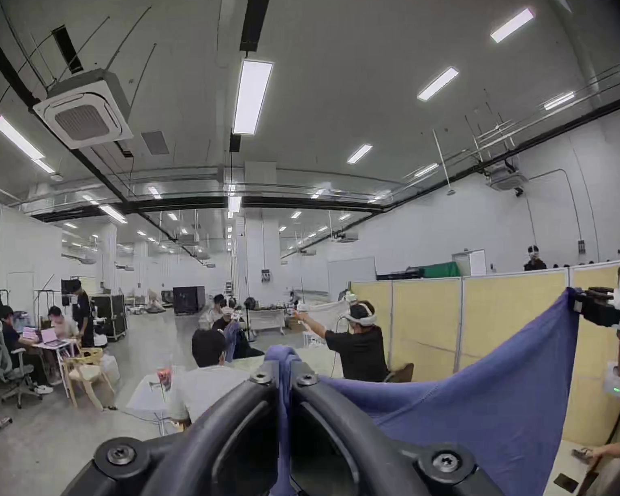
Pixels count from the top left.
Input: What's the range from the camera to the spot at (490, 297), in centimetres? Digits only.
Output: 145.8
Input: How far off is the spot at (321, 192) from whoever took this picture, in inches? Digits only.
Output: 298.7
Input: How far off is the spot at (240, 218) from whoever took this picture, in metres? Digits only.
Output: 6.717
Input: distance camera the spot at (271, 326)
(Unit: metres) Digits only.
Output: 6.019
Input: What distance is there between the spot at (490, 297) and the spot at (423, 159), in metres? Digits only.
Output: 7.092
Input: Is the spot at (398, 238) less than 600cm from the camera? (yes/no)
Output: No
